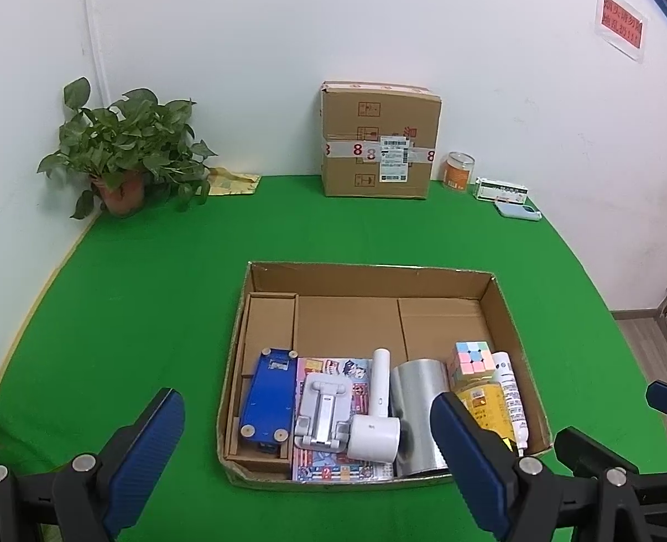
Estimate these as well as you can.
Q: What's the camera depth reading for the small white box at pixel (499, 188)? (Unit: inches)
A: 35.8 inches from the camera.
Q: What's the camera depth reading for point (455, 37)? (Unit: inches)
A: 27.3 inches from the camera.
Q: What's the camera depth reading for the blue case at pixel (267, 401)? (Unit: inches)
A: 15.9 inches from the camera.
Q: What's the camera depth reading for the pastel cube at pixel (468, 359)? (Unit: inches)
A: 17.6 inches from the camera.
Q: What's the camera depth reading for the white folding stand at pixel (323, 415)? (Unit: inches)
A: 15.7 inches from the camera.
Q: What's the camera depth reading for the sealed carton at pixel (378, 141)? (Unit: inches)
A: 31.2 inches from the camera.
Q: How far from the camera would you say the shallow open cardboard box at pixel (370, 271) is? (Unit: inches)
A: That's 22.7 inches.
